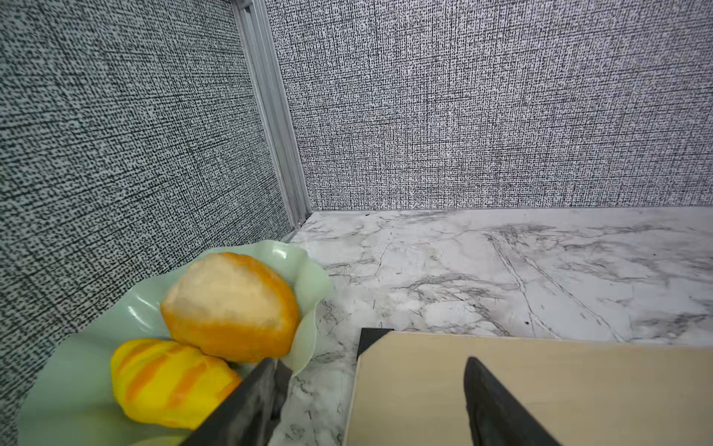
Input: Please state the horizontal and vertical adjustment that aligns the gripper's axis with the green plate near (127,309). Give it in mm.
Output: 240 mm left, 96 mm down
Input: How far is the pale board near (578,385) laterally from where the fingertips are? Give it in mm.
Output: 168 mm right
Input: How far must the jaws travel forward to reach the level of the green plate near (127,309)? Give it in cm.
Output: 12.8 cm
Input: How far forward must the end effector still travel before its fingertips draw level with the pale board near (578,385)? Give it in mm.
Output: 58 mm
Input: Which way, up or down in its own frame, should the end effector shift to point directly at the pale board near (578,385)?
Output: down
